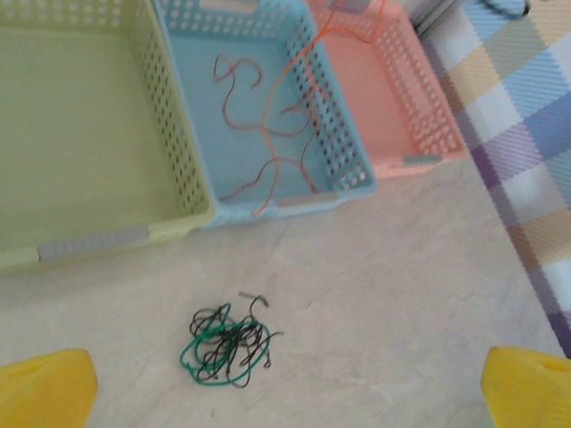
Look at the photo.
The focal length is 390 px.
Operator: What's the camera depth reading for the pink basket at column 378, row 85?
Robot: Approximately 674 mm
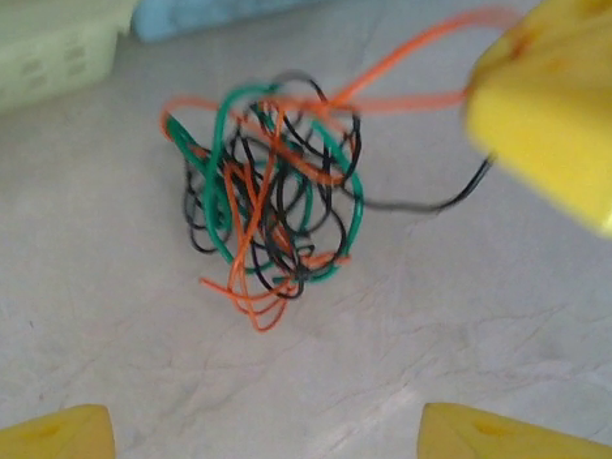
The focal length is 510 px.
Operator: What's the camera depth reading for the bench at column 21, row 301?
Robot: Approximately 187 mm
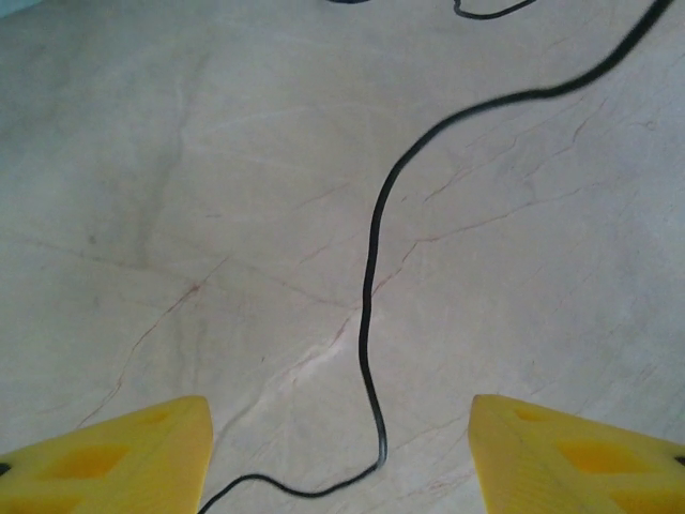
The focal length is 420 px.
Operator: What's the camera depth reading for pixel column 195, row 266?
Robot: Approximately 130 mm
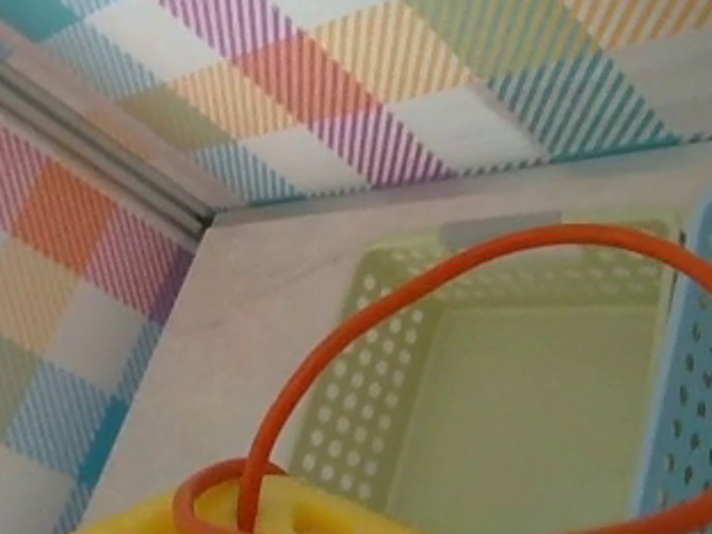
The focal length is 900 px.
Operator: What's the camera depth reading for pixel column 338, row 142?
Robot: Approximately 728 mm
